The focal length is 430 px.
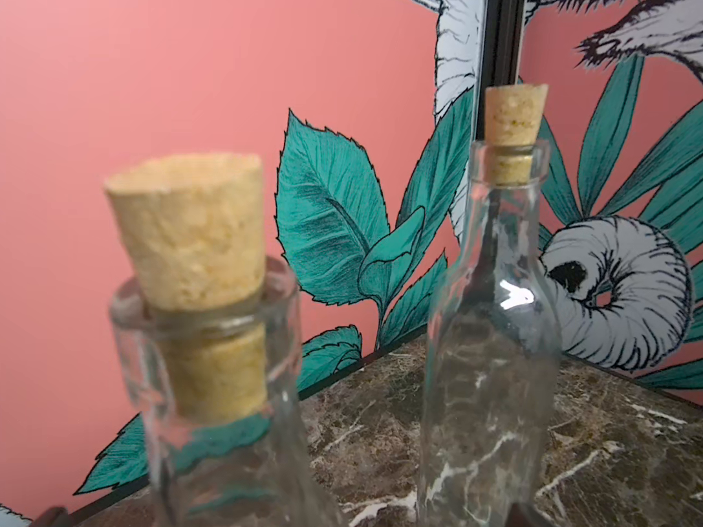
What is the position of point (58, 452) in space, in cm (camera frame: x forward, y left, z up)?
(31.8, 24.0, -14.5)

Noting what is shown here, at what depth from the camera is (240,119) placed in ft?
1.239

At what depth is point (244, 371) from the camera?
6.2cm

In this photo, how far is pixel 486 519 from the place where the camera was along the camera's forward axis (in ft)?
0.736

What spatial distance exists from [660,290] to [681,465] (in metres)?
0.199

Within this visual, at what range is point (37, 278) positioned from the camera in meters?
0.286

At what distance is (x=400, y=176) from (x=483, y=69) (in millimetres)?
169

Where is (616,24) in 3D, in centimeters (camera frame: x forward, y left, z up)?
(50.0, -26.4, 22.7)

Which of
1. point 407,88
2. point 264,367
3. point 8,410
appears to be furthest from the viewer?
point 407,88

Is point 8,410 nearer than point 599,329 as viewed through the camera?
Yes

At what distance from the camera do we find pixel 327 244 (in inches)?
18.91

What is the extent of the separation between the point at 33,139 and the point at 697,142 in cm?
57.9

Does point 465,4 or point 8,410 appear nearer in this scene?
point 8,410

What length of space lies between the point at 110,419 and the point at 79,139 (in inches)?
8.58

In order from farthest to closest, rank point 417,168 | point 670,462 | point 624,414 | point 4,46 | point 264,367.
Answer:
point 417,168 > point 624,414 > point 670,462 > point 4,46 > point 264,367

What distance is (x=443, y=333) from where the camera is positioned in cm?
20.5

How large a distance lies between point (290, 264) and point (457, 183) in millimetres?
280

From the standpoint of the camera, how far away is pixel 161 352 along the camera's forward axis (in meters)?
0.057

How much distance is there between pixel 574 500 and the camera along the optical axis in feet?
1.143

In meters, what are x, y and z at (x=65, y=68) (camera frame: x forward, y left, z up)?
(0.277, 0.197, 0.126)

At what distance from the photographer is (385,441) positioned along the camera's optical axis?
15.59 inches

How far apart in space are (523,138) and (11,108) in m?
0.303

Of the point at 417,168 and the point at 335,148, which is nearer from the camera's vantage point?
the point at 335,148
